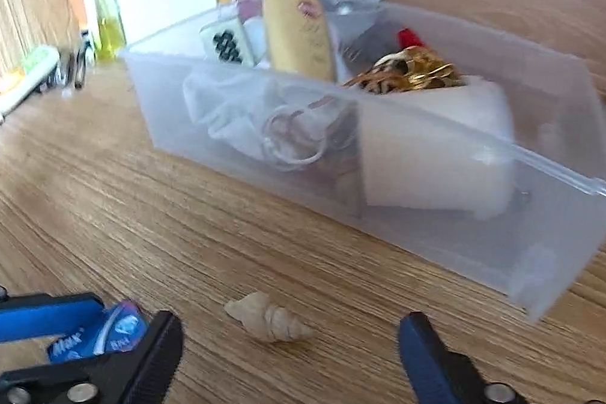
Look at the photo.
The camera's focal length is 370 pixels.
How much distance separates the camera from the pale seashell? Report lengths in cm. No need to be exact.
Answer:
15 centimetres.
